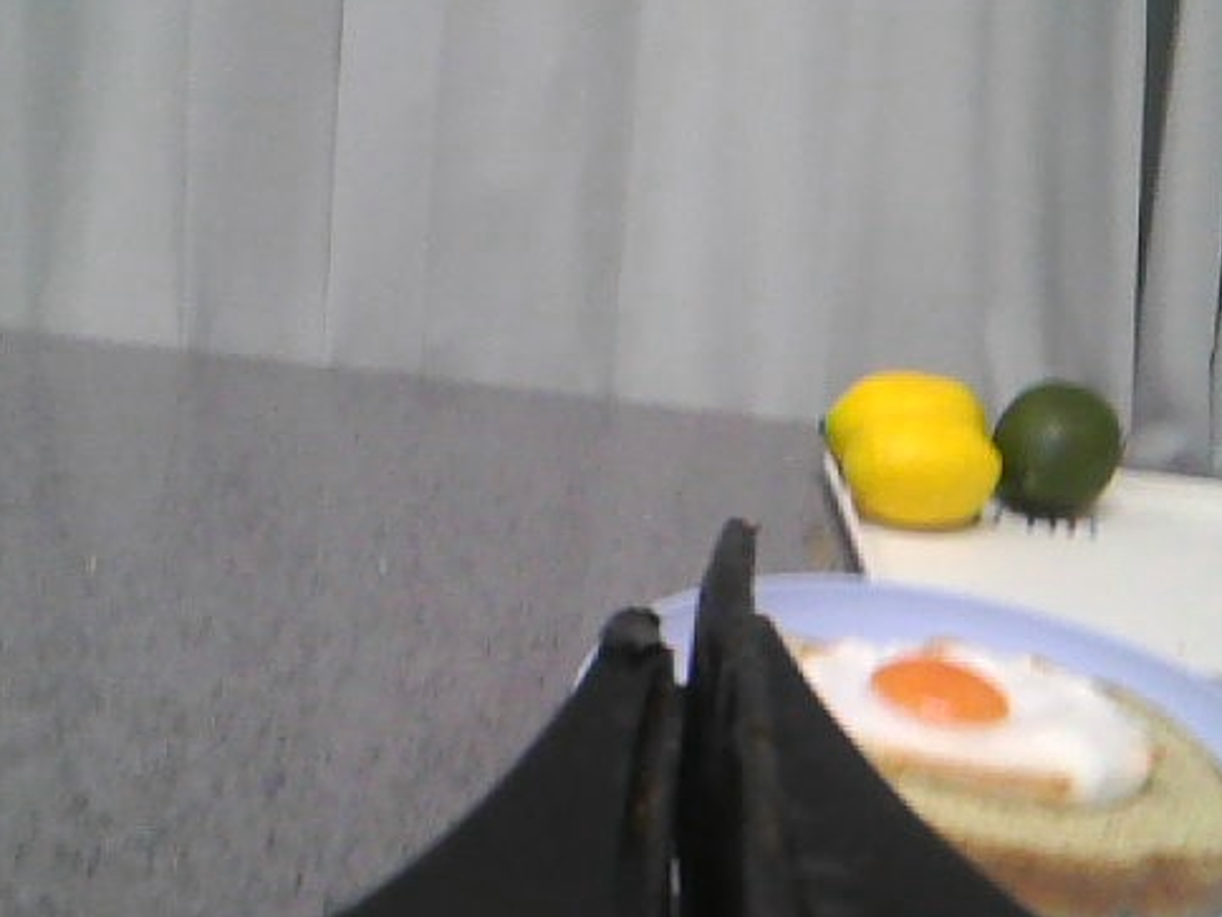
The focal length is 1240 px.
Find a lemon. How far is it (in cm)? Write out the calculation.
Pixel: (922, 473)
Edges: (844, 472), (998, 472)
Size in pixels = 998 - 844 = 154 px
Real size ~ 7.6 cm
Distance = focal length * real size / size in pixels = 1240 * 7.6 / 154 = 61.2 cm
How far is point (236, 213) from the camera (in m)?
0.765
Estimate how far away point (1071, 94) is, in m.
0.760
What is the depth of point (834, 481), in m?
0.643
